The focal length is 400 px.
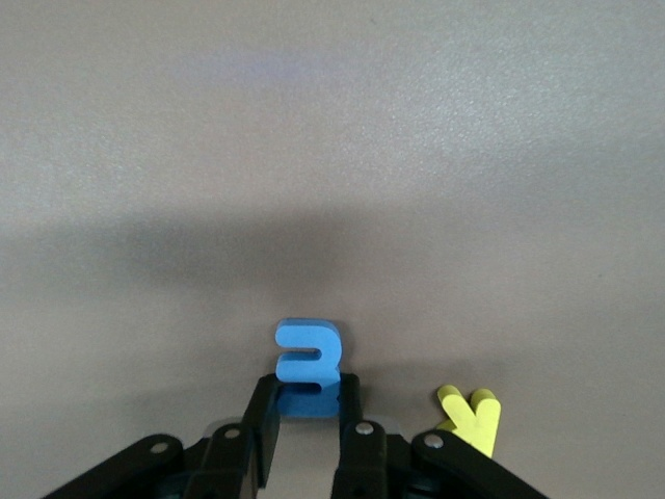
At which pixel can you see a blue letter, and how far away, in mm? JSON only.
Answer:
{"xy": [308, 366], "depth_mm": 146}

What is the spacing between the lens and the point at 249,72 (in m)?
0.140

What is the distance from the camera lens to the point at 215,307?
0.509ft

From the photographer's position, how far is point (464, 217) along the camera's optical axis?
5.75 inches

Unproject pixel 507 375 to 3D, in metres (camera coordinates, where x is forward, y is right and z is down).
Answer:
(0.156, 0.067, 0.049)

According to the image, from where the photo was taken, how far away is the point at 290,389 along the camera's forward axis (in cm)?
15.1

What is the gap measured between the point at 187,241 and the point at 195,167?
28 mm

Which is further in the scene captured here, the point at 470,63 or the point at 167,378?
the point at 167,378

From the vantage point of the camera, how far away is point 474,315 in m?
0.152

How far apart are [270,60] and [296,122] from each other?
0.023 metres

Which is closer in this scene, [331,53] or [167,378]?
[331,53]

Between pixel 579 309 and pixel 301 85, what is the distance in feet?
0.430

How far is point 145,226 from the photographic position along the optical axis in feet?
0.494

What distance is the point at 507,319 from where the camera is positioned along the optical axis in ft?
0.498

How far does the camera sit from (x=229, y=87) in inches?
5.56

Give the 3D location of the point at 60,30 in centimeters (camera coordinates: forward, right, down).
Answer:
(14.0, -9.6, -7.7)

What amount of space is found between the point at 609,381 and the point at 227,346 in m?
0.149
